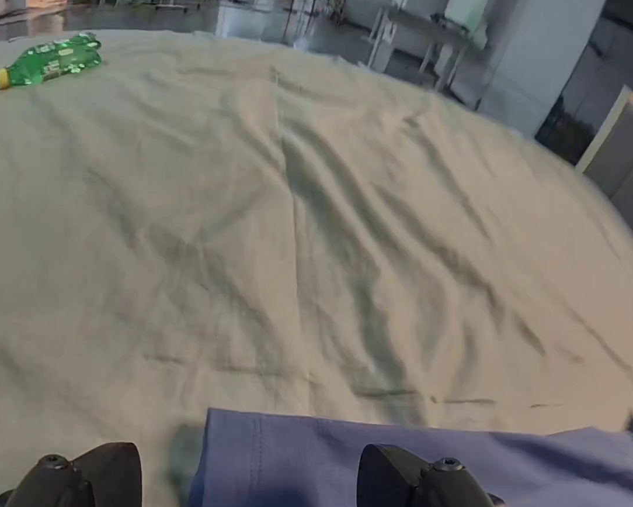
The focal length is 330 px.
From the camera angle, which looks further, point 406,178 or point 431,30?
point 431,30

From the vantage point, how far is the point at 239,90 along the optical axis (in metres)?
0.38

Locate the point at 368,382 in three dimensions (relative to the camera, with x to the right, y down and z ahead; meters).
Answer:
(0.027, 0.063, 0.157)

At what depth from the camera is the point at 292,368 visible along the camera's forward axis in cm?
14.9

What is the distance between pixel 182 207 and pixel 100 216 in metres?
0.05

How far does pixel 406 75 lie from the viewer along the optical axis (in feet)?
11.75

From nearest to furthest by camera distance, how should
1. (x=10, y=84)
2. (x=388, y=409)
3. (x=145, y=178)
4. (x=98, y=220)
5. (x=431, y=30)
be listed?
(x=388, y=409) < (x=98, y=220) < (x=145, y=178) < (x=10, y=84) < (x=431, y=30)

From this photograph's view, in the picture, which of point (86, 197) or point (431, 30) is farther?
point (431, 30)

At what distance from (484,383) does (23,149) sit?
39.4 centimetres

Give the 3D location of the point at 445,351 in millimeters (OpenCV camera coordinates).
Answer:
(80, 56, 189)

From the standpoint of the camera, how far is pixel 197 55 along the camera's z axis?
47.4 cm

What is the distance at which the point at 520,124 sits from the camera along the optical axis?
2463 mm

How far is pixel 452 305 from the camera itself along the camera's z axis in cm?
21.9

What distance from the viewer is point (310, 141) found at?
32.2cm

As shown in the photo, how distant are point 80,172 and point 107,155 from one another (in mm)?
29

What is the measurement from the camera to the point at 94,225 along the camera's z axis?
170 mm

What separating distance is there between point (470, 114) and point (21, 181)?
0.91 meters

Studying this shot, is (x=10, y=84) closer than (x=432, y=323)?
No

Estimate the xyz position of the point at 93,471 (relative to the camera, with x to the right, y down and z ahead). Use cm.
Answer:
(-5.7, 5.7, 6.1)

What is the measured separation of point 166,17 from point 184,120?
4570 mm

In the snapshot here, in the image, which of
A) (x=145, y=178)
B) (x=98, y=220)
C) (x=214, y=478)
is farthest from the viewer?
(x=145, y=178)

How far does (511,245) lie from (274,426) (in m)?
0.31

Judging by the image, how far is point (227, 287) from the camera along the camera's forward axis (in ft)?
0.56
